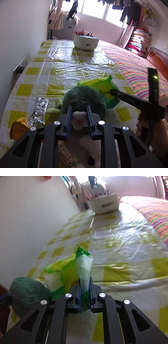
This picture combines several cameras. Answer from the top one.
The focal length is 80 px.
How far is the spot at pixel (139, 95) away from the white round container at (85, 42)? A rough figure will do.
511 millimeters
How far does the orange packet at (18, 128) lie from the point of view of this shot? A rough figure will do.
103 millimeters
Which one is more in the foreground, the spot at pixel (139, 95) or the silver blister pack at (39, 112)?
the silver blister pack at (39, 112)
